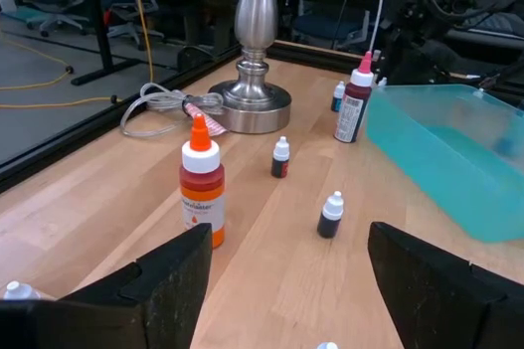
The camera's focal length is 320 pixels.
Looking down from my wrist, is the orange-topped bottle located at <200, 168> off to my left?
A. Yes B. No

A.

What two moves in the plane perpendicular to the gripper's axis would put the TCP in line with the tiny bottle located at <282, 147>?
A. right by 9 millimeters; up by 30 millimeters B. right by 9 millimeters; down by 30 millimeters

B.

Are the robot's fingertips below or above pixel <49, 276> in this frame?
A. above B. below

A.

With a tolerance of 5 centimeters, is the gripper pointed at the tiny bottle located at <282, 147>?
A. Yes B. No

A.

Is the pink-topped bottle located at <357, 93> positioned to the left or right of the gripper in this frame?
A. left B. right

B.

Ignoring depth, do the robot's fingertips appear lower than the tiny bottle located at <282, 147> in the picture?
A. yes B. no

A.

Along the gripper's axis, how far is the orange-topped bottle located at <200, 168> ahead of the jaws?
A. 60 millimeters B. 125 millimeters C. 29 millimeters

B.

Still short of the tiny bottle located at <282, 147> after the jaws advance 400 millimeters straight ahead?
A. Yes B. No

B.

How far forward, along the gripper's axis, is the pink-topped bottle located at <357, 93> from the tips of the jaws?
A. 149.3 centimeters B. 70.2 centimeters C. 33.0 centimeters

C.

